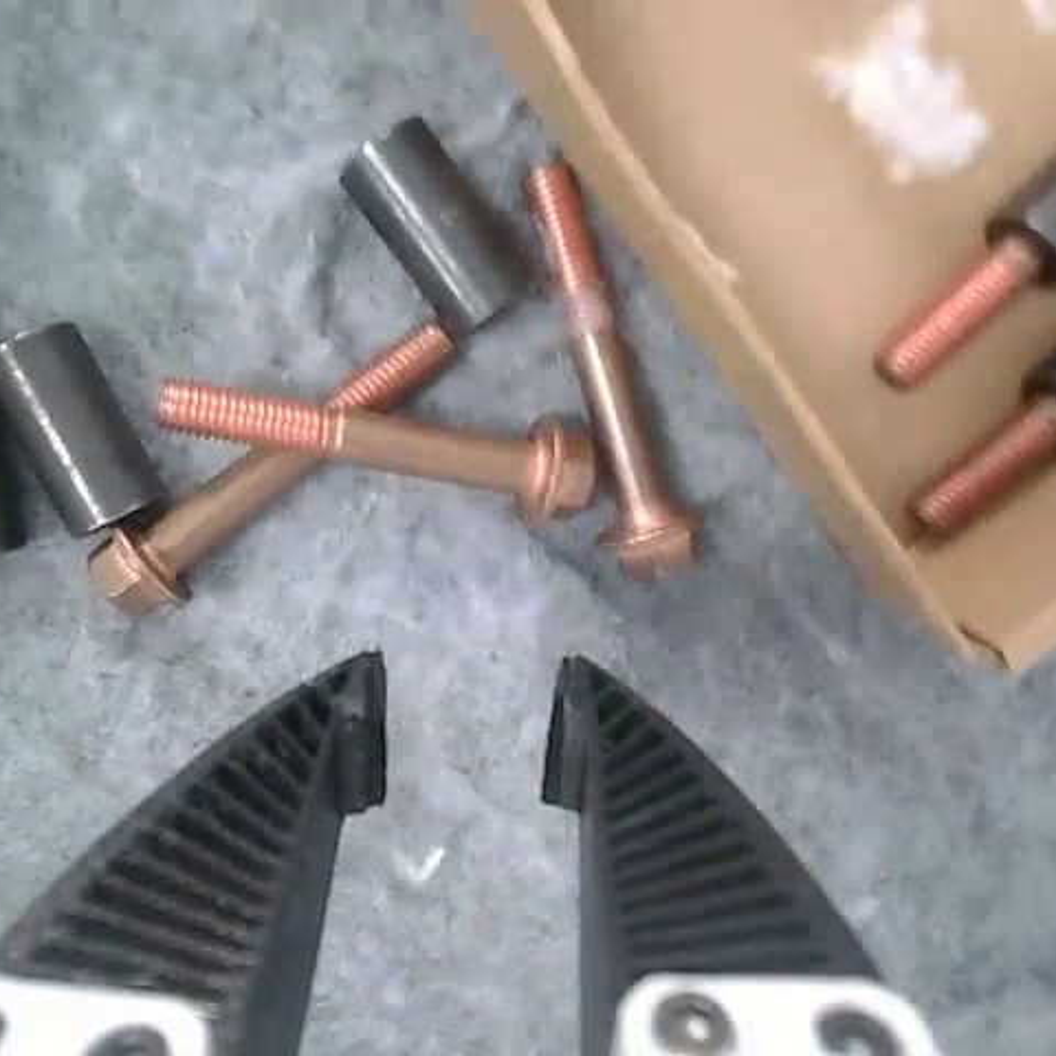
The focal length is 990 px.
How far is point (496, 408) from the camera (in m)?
0.184
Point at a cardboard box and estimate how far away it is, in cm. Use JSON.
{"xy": [738, 177], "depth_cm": 17.9}
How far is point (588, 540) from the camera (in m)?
0.188
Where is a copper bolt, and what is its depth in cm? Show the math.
Location: (650, 537)
Edges: (528, 196), (665, 572)
Apparent span = √((665 - 528)² + (572 - 196)²) = 400 px
Real span ≈ 7.2 cm
Distance from the camera = focal length × real span / apparent span = 990 × 7.2 / 400 = 17.8 cm
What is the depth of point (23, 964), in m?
0.079
